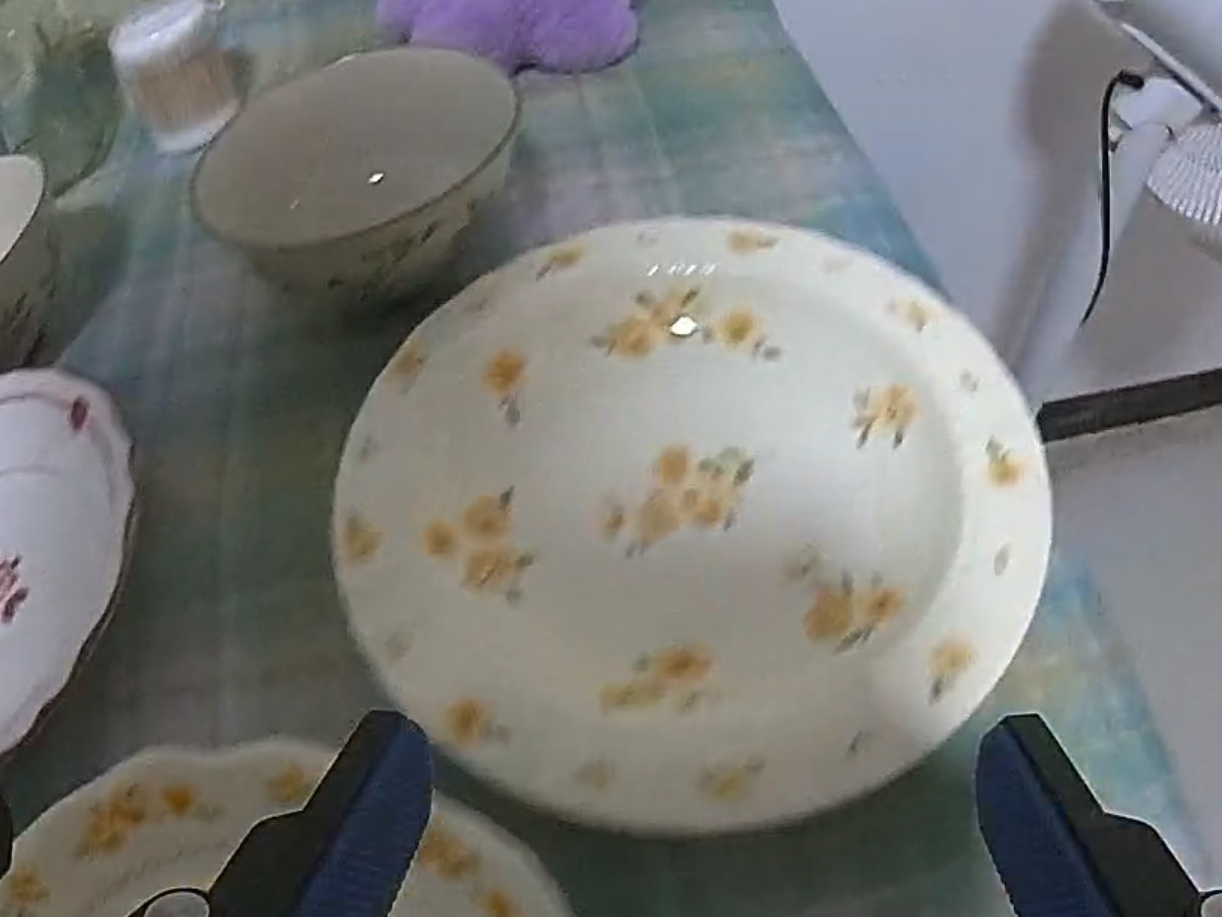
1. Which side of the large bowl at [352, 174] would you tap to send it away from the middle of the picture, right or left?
right
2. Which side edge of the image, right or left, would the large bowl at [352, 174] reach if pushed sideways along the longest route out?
right
